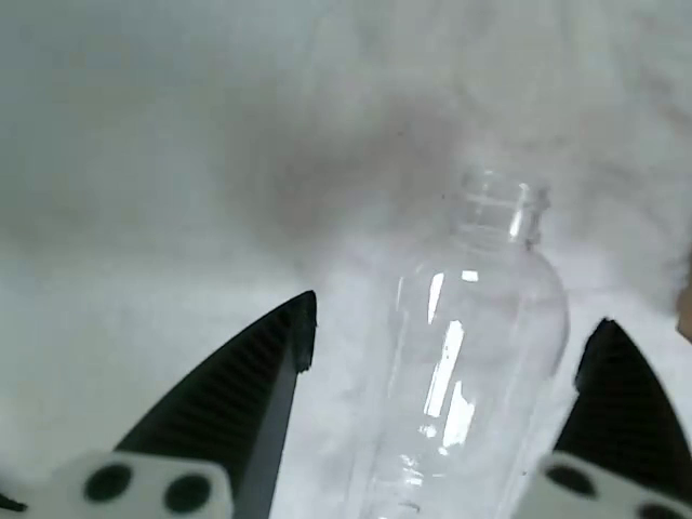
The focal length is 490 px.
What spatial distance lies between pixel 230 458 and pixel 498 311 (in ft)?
0.308

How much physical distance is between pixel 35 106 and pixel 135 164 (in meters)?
0.026

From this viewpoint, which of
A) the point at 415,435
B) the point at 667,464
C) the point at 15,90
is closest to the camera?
the point at 667,464

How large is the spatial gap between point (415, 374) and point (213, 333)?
0.206 feet

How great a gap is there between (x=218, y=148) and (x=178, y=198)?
17 mm

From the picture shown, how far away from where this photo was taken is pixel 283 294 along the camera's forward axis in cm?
14.0

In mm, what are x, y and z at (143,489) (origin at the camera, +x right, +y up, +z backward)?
(-31, -34, -71)

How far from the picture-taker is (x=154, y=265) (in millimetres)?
134

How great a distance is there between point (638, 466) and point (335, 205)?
0.089 m

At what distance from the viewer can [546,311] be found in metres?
0.150

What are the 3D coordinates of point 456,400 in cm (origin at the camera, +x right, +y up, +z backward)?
(3.2, -4.5, -15.7)

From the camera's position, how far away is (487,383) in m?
0.156

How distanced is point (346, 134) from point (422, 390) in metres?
0.082

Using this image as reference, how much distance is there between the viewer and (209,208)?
0.131 m

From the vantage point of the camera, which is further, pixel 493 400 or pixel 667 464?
pixel 493 400

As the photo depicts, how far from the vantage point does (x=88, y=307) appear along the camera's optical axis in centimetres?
13.6

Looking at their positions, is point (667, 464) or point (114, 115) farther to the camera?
point (114, 115)

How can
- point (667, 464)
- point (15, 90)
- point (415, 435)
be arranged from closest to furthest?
point (667, 464), point (15, 90), point (415, 435)

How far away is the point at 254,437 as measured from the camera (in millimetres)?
88

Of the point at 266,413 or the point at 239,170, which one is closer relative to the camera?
the point at 266,413

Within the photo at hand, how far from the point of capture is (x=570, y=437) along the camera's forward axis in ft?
0.278

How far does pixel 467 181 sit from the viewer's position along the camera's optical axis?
13.5cm

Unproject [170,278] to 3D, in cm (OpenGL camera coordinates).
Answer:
(-5.2, -0.5, -13.6)
